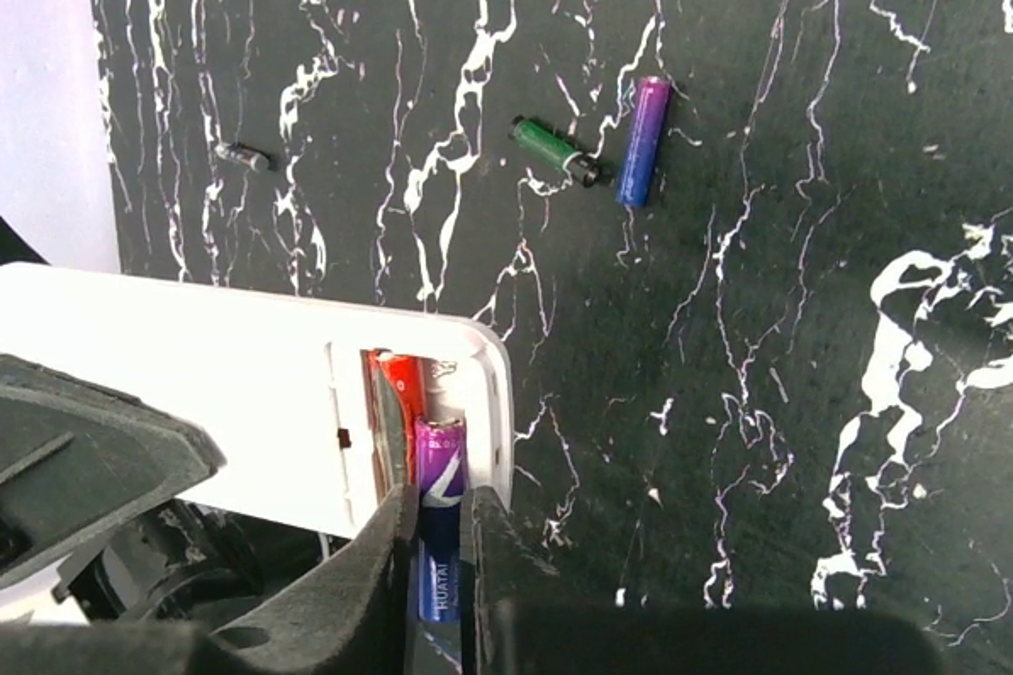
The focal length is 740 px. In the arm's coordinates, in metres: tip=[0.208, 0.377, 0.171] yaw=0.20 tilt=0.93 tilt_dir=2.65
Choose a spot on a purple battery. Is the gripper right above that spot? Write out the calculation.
Purple battery: pixel (435, 433)
Spot straight below the gripper: (773, 359)
Gap right in the picture ≈ 0.002 m
Gap up in the picture ≈ 0.016 m, ignoring height (the point only appears below the landing spot because of the viewpoint)
Picture right, in the arm's axes = (cos(yaw), sin(yaw)) = (cos(0.20), sin(0.20)) = (0.980, 0.199)
Picture up, in the arm's axes = (-sin(yaw), cos(yaw)) = (-0.199, 0.980)
Move = gap right × picture right + gap up × picture up = 0.002 × (0.980, 0.199) + 0.016 × (-0.199, 0.980) = (-0.001, 0.016) m
Target = tip + move = (0.208, 0.377) + (-0.001, 0.016) = (0.207, 0.393) m
Length of the move = √((-0.001)² + 0.016²) = 0.016 m
Lined up (within 0.02 m)? 0.016 < 0.02, so yes
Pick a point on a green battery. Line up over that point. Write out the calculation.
Green battery: pixel (535, 139)
Spot straight below the gripper: (773, 359)
Gap right in the picture ≈ -0.098 m
Gap up in the picture ≈ 0.072 m
Picture right, in the arm's axes = (cos(yaw), sin(yaw)) = (cos(0.20), sin(0.20)) = (0.980, 0.199)
Picture up, in the arm's axes = (-sin(yaw), cos(yaw)) = (-0.199, 0.980)
Move = gap right × picture right + gap up × picture up = -0.098 × (0.980, 0.199) + 0.072 × (-0.199, 0.980) = (-0.110, 0.051) m
Target = tip + move = (0.208, 0.377) + (-0.110, 0.051) = (0.098, 0.428) m
Length of the move = √((-0.110)² + 0.051²) = 0.121 m
Already lined up (within 0.02 m)? 0.121 ≥ 0.02, so no
